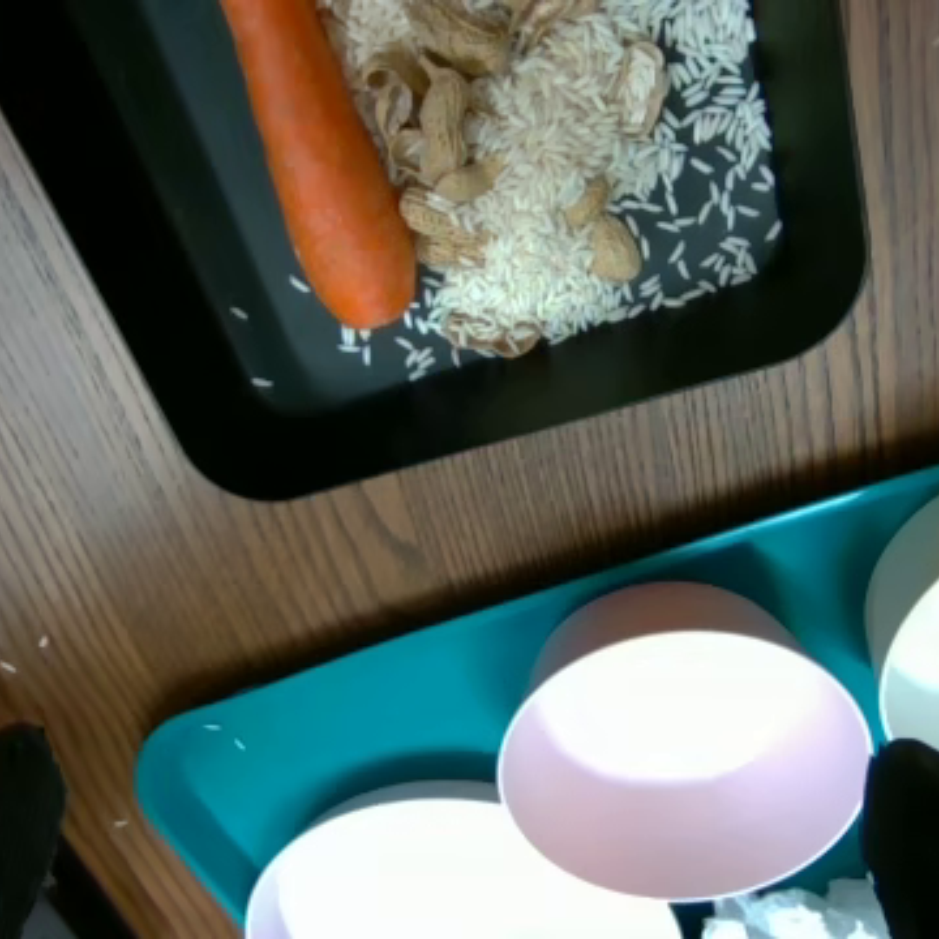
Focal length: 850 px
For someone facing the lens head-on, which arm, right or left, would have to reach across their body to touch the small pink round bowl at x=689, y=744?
right

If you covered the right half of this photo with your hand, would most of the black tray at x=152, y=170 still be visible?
yes

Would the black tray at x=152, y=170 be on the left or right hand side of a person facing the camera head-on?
right

